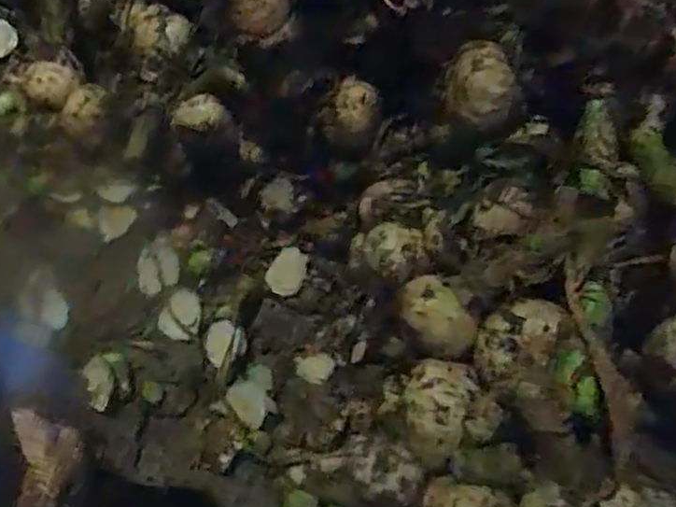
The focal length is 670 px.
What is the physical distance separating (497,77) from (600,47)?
0.053 m

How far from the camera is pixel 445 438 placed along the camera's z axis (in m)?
0.368

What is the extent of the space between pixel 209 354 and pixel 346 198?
0.153 meters

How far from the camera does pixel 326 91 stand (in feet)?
1.412

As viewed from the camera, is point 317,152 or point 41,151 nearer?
point 317,152

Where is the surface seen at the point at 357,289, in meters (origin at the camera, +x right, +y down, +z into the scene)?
(0.013, 0.026, 0.492)

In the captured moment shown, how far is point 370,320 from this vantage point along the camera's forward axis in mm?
483

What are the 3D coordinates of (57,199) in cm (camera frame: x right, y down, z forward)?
(-22.6, -4.3, 53.0)

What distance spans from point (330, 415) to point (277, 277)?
111 mm

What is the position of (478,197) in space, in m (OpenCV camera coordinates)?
(0.078, -0.031, 0.380)

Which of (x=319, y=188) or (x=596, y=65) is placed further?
(x=319, y=188)

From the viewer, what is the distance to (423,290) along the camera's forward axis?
0.377 metres

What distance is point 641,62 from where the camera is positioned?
0.325 metres

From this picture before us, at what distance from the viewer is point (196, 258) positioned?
1.676 feet

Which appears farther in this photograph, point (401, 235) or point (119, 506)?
point (119, 506)

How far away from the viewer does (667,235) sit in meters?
0.322

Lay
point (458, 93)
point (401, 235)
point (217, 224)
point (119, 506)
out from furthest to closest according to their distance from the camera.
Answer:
point (217, 224)
point (119, 506)
point (401, 235)
point (458, 93)

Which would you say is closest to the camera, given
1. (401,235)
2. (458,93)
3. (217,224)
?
(458,93)

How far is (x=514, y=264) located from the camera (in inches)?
14.30

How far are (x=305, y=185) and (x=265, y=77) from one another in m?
0.083

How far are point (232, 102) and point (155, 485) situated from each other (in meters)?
0.270

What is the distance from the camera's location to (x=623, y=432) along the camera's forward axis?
339 mm
